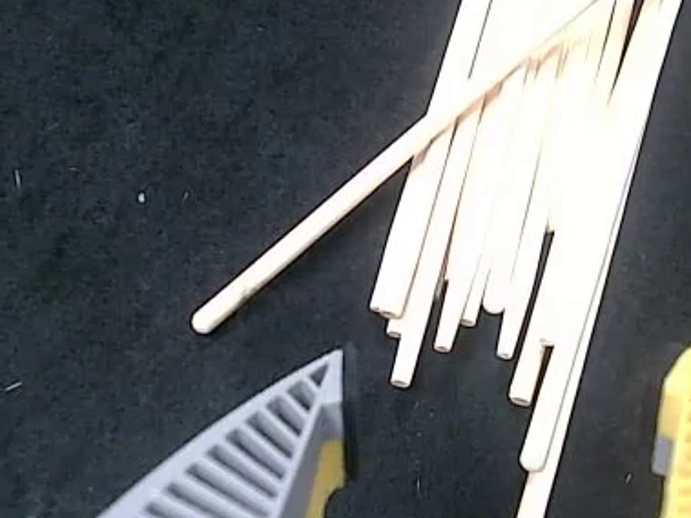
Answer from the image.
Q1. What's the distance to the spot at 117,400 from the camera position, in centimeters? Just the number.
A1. 18.9

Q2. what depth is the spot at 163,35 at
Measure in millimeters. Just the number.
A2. 236

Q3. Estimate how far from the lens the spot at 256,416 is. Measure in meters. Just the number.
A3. 0.114

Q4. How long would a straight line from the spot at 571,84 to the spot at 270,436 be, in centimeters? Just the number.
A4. 15.9

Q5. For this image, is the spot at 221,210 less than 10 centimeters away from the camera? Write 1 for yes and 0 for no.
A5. 0

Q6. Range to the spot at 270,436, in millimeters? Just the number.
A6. 113

